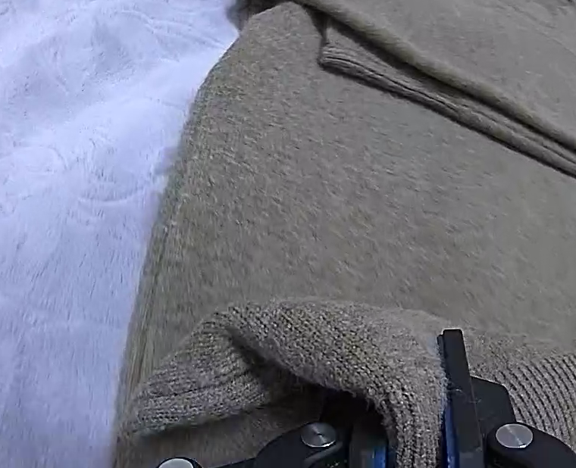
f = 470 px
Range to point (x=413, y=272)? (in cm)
17.3 cm.
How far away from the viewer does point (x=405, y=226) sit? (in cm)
18.2 cm.
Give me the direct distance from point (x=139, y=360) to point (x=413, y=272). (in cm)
10.4 cm.
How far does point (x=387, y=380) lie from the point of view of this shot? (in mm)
85 mm.
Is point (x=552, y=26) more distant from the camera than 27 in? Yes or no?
No.
